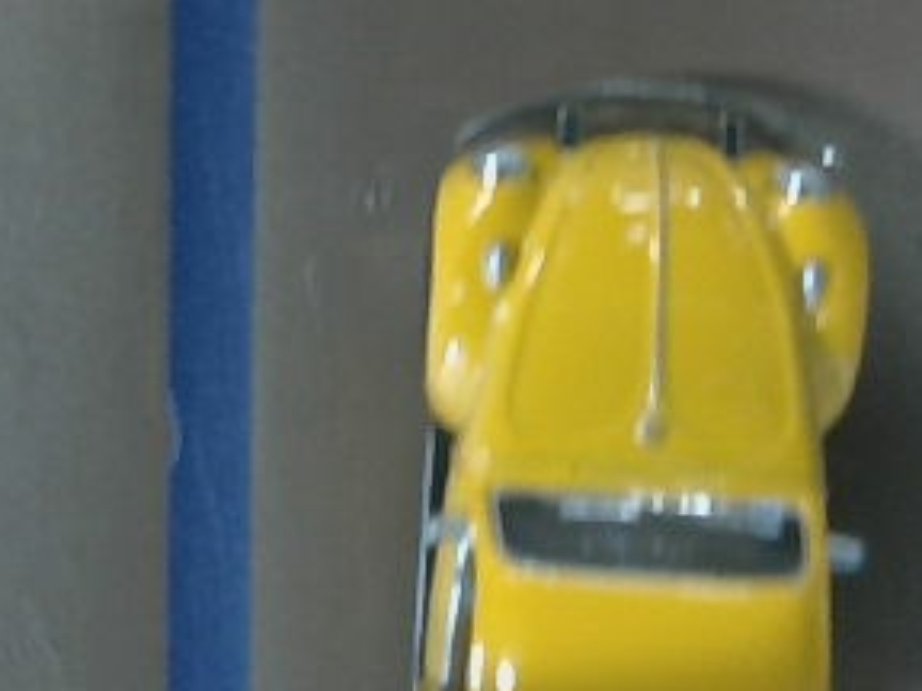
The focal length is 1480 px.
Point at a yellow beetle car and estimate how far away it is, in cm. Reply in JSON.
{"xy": [648, 247], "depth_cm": 14.9}
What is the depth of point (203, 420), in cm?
18.2
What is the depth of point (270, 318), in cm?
18.1
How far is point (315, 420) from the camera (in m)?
0.182
